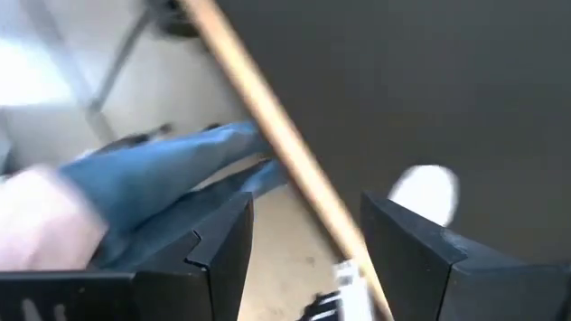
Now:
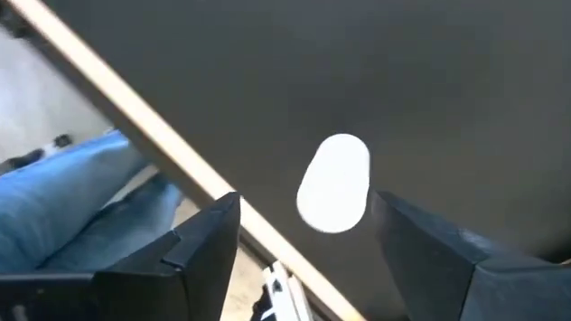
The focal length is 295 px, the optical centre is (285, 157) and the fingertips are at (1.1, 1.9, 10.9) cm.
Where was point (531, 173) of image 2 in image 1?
out of view
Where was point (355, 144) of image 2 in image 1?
[439, 174]
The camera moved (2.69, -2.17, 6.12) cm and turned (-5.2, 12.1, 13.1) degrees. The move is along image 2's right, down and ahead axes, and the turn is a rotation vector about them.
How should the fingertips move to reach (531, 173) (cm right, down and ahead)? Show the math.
Match in image 1: out of view, so can't triangulate
Depth ≈ 15.8 cm
Right of the camera ≈ 13.4 cm
Down from the camera ≈ 0.8 cm
From the fingertips = (right, down, depth) - fingertips = (13.4, 0.8, 15.8) - (1.1, 1.9, 10.9) = (12.3, -1.1, 4.9) cm
Between the fingers? no
